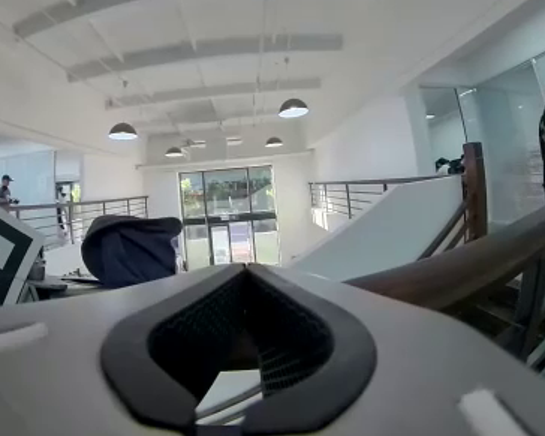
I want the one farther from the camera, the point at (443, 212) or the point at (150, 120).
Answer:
point at (150, 120)
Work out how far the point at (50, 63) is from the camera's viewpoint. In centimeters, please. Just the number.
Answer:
224
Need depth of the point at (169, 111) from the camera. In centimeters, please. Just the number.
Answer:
518
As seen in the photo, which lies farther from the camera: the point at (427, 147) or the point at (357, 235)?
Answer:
point at (427, 147)
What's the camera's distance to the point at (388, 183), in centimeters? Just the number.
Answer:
336
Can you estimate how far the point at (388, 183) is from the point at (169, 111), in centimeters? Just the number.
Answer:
542
